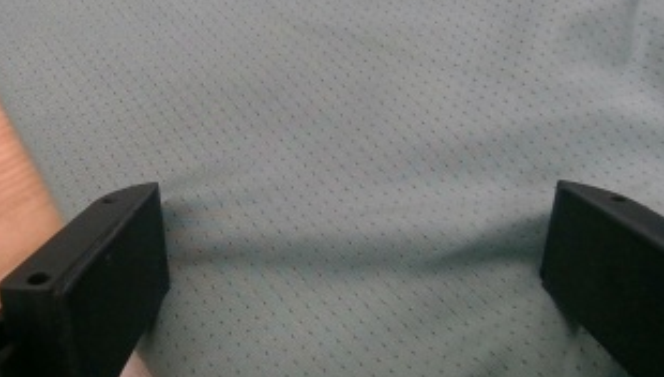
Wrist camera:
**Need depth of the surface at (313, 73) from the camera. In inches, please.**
4.5 in or so.

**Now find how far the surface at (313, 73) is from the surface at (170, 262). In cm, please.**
Close to 5.7 cm.

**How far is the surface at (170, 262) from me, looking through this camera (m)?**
About 0.093 m.

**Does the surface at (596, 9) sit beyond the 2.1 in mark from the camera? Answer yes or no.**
Yes

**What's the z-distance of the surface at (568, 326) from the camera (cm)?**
Approximately 8.8 cm.

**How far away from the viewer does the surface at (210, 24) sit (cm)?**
Close to 12.4 cm.

